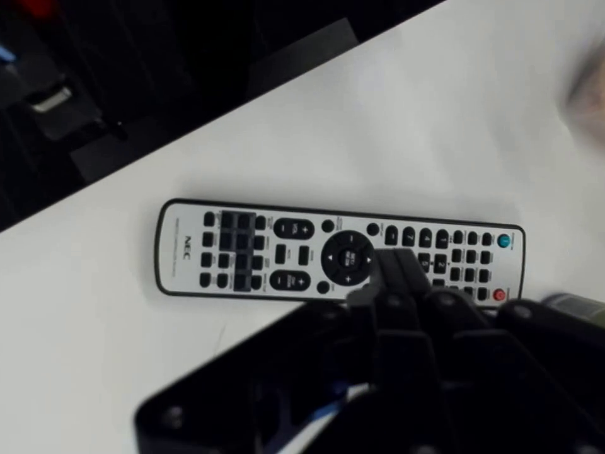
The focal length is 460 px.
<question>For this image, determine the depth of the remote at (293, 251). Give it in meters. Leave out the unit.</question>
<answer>0.255</answer>
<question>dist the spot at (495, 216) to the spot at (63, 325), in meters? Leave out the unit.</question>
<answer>0.266</answer>
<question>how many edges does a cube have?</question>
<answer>12</answer>
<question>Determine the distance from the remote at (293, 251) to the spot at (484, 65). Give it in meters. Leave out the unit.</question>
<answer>0.170</answer>
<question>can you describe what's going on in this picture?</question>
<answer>a silver and black remote control is lying on a white surface, with a dark gripper reaching in from the bottom. the upper left is dark and cluttered past the edge of the surface, and there are some blurry things at the right edge.</answer>
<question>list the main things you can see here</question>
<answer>a remote, a white tabletop, a black gripper, a partly visible object at the right edge</answer>
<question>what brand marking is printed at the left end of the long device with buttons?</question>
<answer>nec</answer>
